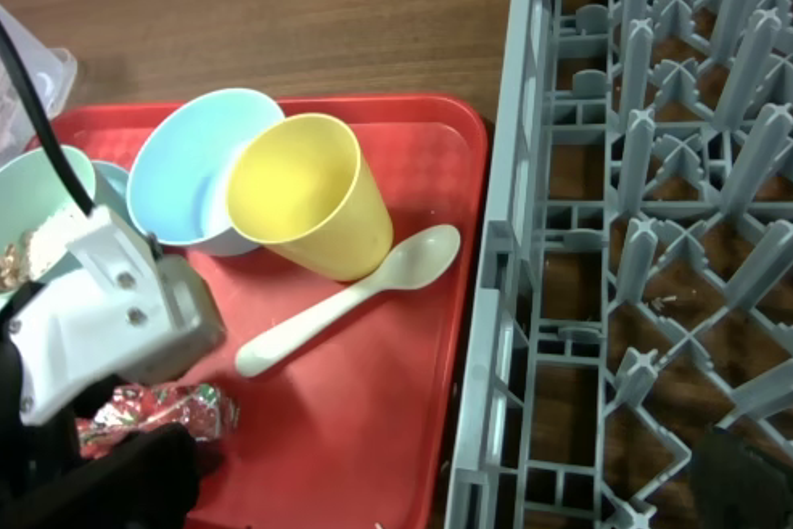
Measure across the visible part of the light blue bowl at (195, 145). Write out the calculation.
True span ~ 11.0 cm
Edge pixels: (186, 246), (218, 90)
Span in pixels = sqrt((218 - 186)**2 + (246 - 90)**2) = 159 px
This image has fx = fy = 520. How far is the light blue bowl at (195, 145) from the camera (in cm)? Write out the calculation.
Distance from the camera = focal length * true span / span in pixels = 520 * 11.0 / 159 = 36.0 cm
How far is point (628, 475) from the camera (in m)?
0.252
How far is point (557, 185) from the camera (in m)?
0.322
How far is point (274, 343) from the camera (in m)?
0.318
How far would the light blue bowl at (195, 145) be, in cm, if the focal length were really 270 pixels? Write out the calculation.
Distance from the camera = focal length * true span / span in pixels = 270 * 11.0 / 159 = 18.7 cm
